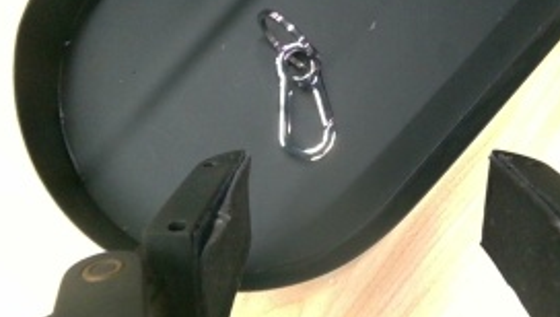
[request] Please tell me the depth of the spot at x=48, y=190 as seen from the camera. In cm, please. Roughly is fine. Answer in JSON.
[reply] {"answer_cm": 16}
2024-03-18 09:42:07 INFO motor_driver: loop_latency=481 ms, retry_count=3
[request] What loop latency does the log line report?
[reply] The log line reports a loop latency of 481 ms.
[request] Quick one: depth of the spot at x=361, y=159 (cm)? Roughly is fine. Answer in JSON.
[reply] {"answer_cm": 19}
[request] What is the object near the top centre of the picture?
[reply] It is a silver metal carabiner clip with a ring attached.
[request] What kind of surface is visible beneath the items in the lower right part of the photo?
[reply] It is a light-coloured surface with a wood-grain appearance.
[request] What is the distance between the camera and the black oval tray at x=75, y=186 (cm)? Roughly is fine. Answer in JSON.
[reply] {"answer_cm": 18}
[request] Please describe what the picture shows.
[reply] The picture shows a silver metal carabiner clip with a ring attached, lying in a dark tray with rounded ends, with black gripper fingers visible at the lower edges.
